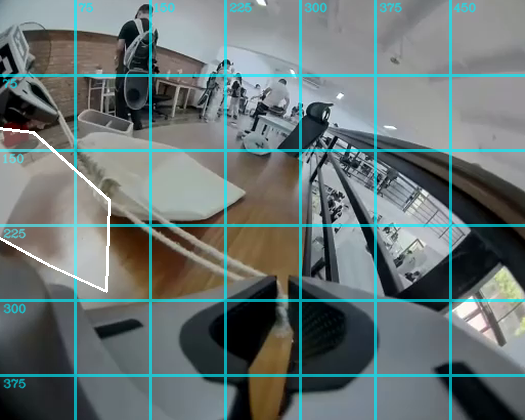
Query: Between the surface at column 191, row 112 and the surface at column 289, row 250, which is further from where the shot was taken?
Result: surface at column 191, row 112
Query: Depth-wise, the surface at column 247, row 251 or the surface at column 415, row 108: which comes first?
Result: surface at column 247, row 251
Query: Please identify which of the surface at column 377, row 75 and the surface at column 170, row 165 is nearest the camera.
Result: surface at column 170, row 165
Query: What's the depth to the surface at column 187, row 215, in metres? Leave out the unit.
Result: 0.234
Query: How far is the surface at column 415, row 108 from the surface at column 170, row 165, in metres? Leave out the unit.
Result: 4.907
